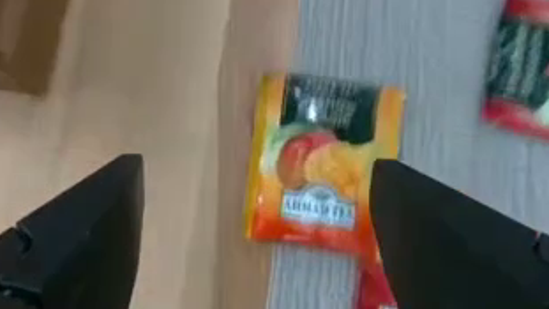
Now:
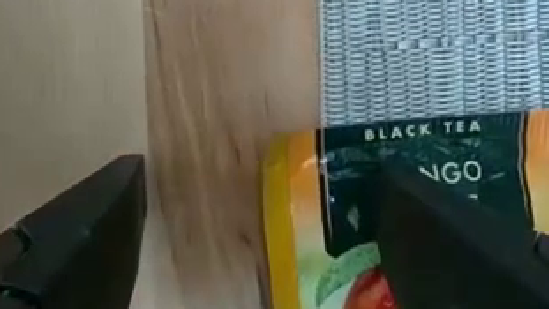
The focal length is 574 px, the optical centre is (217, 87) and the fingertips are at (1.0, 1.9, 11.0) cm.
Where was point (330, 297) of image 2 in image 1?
[276, 144]
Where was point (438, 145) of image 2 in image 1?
[337, 84]
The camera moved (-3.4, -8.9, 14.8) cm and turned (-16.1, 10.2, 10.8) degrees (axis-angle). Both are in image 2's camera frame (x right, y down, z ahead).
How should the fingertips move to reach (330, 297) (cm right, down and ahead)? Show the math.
Match in image 1: (276, 144)
Lens distortion: small
Without the rotation = (276, 144) rotated by (16.1, -10.2, -10.8) degrees = (168, -21)
Disparity in y = -21 - 297 = -318 px
Pixels from centre = -21 - 87 = -108 px
Depth = (focal length * move down - pixels from centre * move ahead) / disparity = (574 * (-8.9) - (-108) * 14.8) / (-318) = (-5108.6 - (-1598.4)) / (-318) = -3510.2 / (-318) = 11.0 cm
Right of the camera = (x - centre x) * depth / focal length = (330 - 217) * 11.0 / 574 = 2.2 cm
Down from the camera = (y - centre y) * depth / focal length = (297 - 87) * 11.0 / 574 = 4.0 cm
From the fingertips = (right, down, depth) - fingertips = (2.2, 4.0, 11.0) - (1.0, 1.9, 11.0) = (1.2, 2.1, 0.0) cm
If I closed now, would that point be between the fingertips? no
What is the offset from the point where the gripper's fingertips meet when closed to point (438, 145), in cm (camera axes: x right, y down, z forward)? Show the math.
Match in image 1: (337, 84)
Lens distortion: small
Without the rotation = (337, 84) rotated by (16.1, -10.2, -10.8) degrees = (218, -93)
Disparity in y = -93 - 145 = -238 px
Pixels from centre = -93 - 87 = -180 px
Depth = (focal length * move down - pixels from centre * move ahead) / disparity = (574 * (-8.9) - (-180) * 14.8) / (-238) = (-5108.6 - (-2664)) / (-238) = -2444.6 / (-238) = 10.3 cm
Right of the camera = (x - centre x) * depth / focal length = (438 - 217) * 10.3 / 574 = 4.0 cm
Down from the camera = (y - centre y) * depth / focal length = (145 - 87) * 10.3 / 574 = 1.0 cm
From the fingertips = (right, down, depth) - fingertips = (4.0, 1.0, 10.3) - (1.0, 1.9, 11.0) = (3.0, -0.9, -0.7) cm
If I closed now, would that point be between the fingertips? maybe
